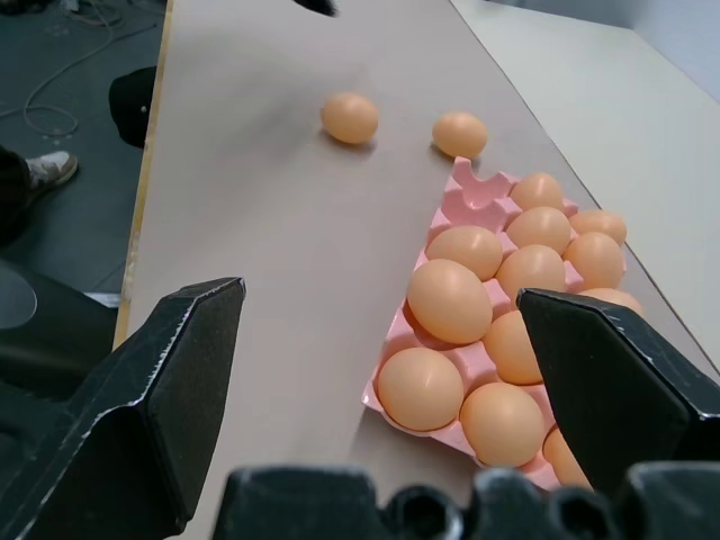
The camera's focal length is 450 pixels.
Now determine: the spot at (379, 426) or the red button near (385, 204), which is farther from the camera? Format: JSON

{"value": null}

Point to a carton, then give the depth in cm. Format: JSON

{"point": [478, 186], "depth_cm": 35.6}

